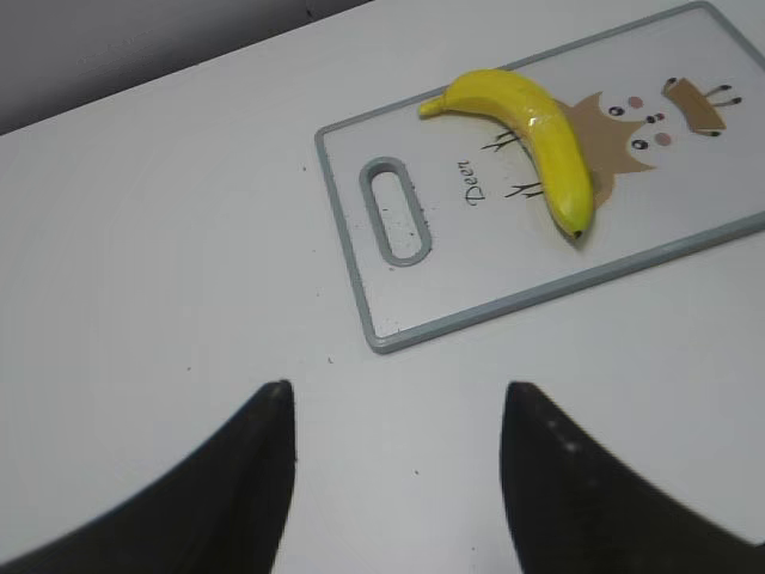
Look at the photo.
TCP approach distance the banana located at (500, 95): 0.378 meters
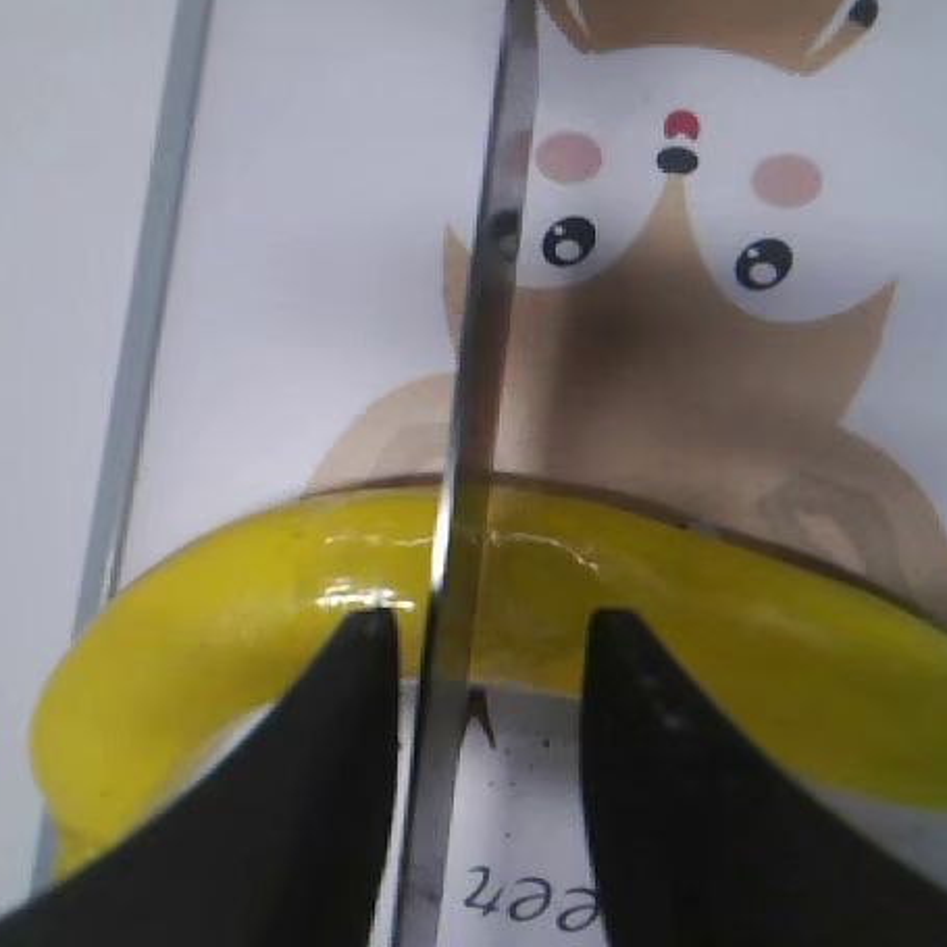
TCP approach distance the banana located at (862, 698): 0.034 meters
